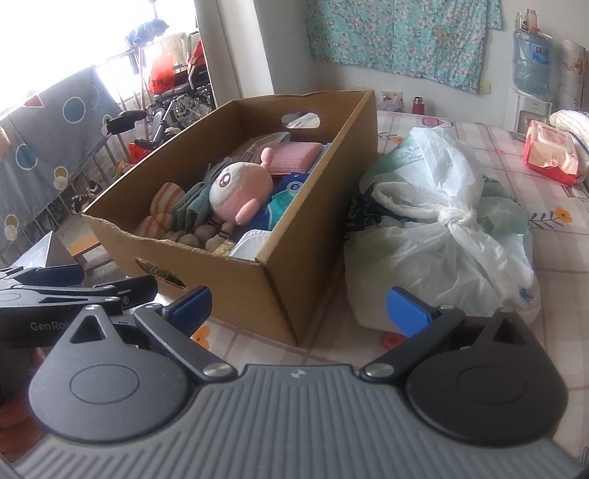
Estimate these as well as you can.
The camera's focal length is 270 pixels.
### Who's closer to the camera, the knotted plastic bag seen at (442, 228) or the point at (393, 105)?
knotted plastic bag seen at (442, 228)

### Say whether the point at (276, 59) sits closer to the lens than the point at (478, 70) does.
No

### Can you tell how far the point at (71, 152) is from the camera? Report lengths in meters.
1.78

